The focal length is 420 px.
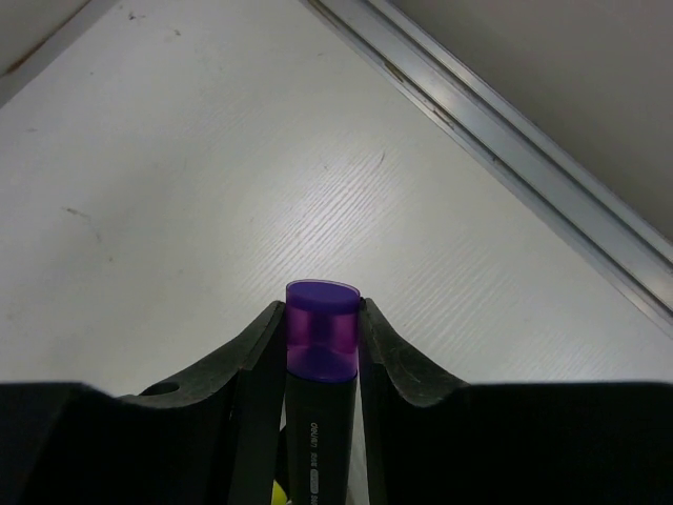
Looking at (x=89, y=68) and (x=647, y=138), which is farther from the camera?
(x=89, y=68)

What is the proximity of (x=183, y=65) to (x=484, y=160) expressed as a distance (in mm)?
263

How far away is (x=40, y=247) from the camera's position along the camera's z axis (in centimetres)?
33.5

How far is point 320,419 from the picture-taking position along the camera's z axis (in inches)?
5.87

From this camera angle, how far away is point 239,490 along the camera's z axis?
72 mm

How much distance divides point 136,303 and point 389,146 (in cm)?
23.5

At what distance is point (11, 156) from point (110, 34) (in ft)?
0.443

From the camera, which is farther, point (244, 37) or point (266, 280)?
point (244, 37)

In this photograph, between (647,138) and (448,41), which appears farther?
(448,41)

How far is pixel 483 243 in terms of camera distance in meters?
0.319

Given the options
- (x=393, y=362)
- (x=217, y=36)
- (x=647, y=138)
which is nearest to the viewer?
(x=393, y=362)

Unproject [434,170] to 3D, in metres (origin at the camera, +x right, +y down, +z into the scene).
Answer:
(0.076, -0.067, 0.328)

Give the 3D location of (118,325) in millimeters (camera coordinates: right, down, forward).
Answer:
(-172, 55, 322)

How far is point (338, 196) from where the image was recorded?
0.328 meters

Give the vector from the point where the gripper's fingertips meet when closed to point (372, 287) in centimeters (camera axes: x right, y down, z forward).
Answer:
(3.1, 0.5, 16.8)

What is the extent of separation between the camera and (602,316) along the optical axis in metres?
0.308

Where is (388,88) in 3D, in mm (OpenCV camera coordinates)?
(41, -136, 338)

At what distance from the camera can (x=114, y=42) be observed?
35.7 centimetres

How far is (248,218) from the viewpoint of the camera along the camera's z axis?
0.329 meters

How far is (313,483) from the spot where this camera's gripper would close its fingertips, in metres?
0.071

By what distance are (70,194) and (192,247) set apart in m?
0.115

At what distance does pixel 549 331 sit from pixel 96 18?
46.2cm

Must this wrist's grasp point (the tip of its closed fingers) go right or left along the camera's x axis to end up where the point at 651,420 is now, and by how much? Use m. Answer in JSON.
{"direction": "right", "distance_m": 0.029}

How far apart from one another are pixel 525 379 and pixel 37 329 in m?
0.378

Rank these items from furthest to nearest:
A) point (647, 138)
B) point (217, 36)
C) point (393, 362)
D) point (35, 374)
point (217, 36), point (35, 374), point (647, 138), point (393, 362)

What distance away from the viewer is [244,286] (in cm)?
32.2

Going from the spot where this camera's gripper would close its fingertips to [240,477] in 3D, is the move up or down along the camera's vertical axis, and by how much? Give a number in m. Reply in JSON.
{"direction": "down", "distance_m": 0.019}
